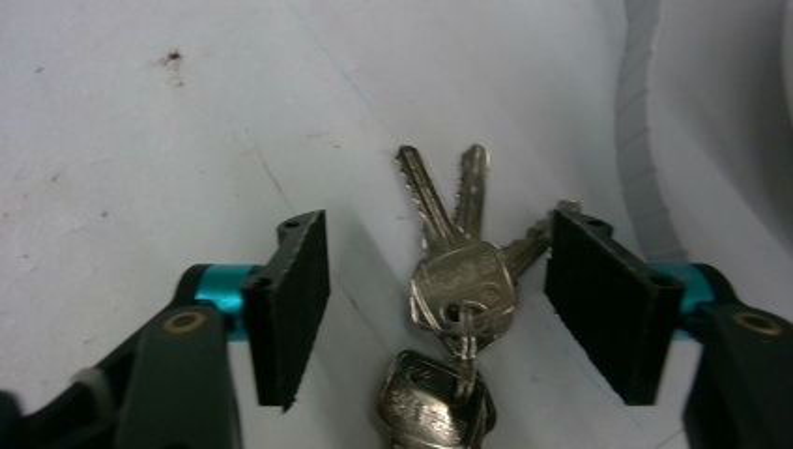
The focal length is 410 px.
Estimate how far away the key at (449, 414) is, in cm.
10.0
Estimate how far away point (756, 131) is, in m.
0.096
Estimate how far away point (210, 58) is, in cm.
12.6
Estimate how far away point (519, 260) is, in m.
0.107
